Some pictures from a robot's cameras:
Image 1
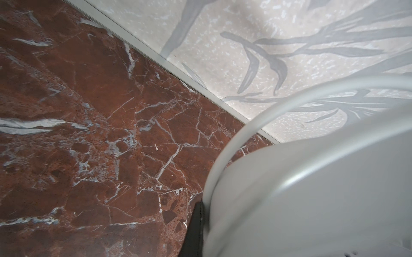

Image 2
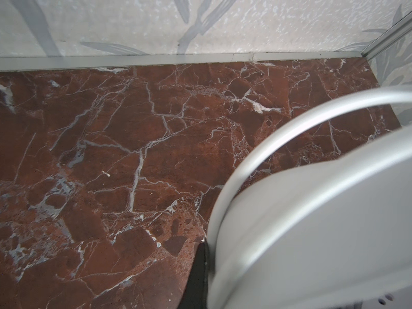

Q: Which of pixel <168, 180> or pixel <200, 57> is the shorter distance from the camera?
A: pixel <168, 180>
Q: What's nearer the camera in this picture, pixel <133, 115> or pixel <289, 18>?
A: pixel <133, 115>
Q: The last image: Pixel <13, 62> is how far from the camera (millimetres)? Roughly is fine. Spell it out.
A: two hundred fifty-eight millimetres
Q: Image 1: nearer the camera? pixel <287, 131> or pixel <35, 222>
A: pixel <35, 222>
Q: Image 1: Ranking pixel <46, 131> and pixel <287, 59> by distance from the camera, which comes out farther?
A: pixel <287, 59>
